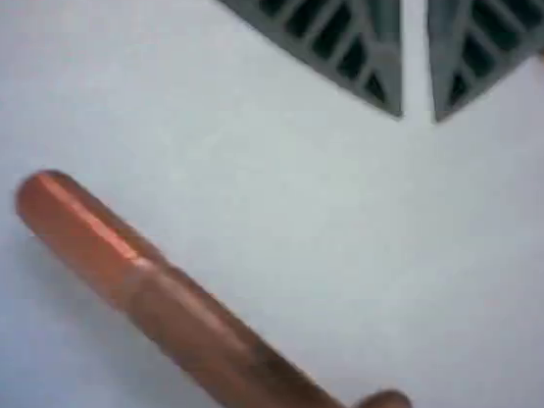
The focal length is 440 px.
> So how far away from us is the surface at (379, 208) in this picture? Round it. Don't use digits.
eighteen centimetres
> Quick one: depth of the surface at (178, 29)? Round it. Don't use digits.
fifteen centimetres
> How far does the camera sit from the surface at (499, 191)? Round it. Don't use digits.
sixteen centimetres
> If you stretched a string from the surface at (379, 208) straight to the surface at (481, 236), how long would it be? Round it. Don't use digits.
four centimetres
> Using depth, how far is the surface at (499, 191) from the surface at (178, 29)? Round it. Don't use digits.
thirteen centimetres
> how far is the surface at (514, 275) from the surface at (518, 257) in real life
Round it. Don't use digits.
one centimetre
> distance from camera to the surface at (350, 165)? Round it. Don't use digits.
seventeen centimetres
